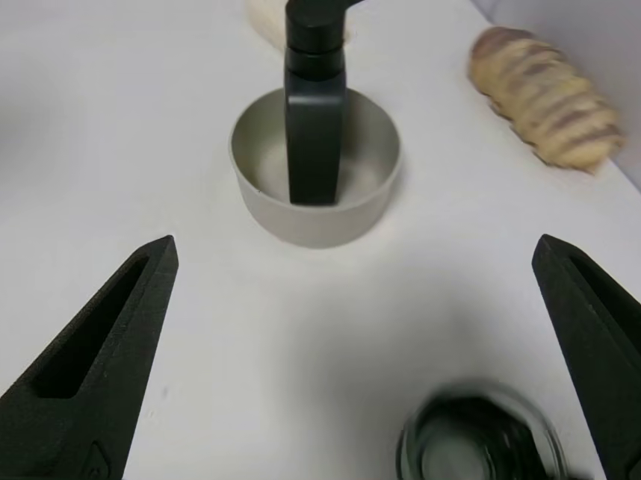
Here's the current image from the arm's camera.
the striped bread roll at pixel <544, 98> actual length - 15.5 centimeters
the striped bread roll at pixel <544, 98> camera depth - 39.2 centimeters
